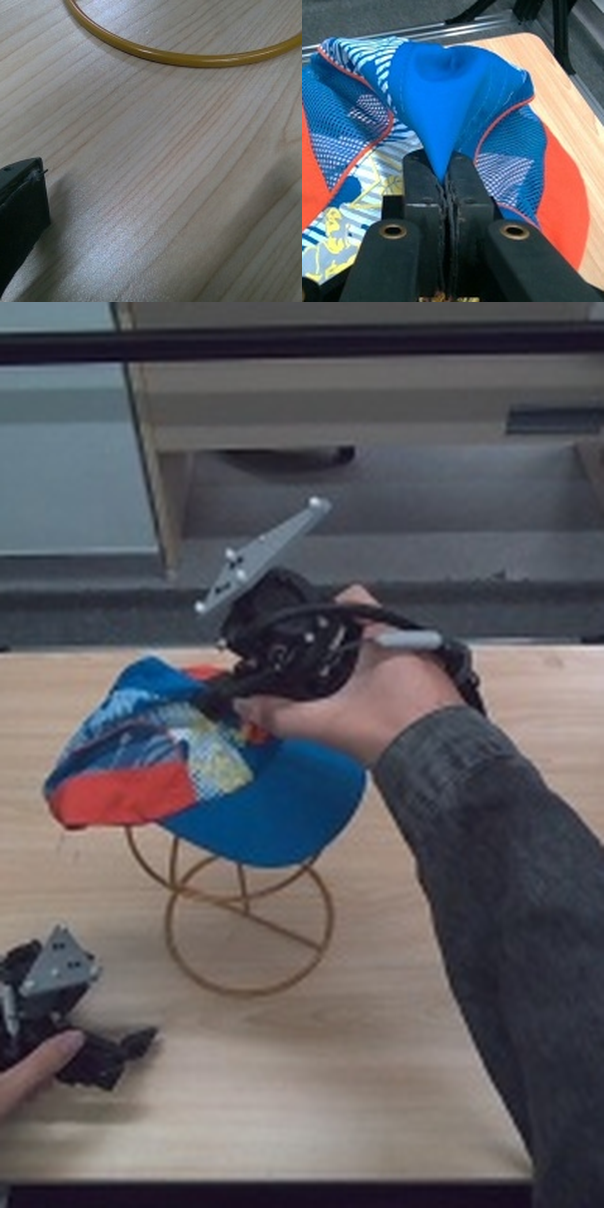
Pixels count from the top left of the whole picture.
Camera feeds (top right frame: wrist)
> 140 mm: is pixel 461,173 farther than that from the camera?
No.
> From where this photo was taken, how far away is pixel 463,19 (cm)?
Pixel 463,19 sits about 148.3 cm away.
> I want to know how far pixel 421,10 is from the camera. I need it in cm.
That's 154.9 cm.
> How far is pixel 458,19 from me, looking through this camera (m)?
Depth: 1.489 m.
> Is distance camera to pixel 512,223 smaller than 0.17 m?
Yes.
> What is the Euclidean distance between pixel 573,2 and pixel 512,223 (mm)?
Straight line: 1526 mm.
